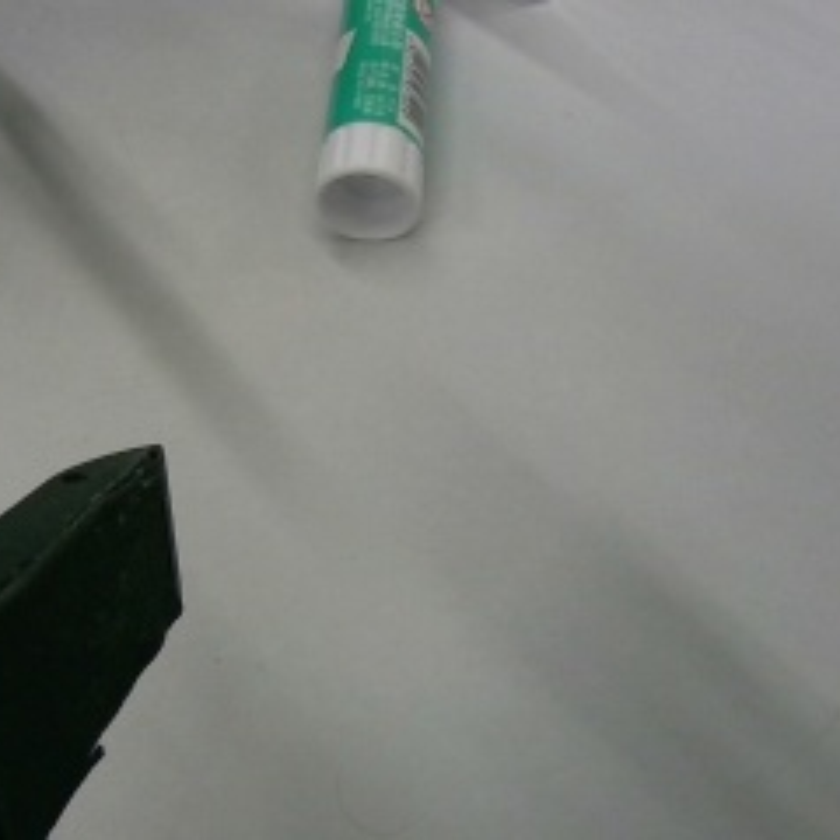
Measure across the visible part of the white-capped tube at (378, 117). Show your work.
Real size ≈ 2.2 cm
Opposite edges: (329, 115), (420, 120)
Apparent size = √((420 − 329)² + (120 − 115)²) = 91 px
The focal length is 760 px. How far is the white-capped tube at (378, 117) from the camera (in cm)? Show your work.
Depth = focal length × real size / apparent size = 760 × 2.2 / 91 = 18.4 cm
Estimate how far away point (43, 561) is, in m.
0.068
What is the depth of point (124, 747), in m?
0.144
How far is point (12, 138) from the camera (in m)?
0.223
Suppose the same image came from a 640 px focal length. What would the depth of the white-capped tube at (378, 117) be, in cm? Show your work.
Depth = focal length × real size / apparent size = 640 × 2.2 / 91 = 15.5 cm
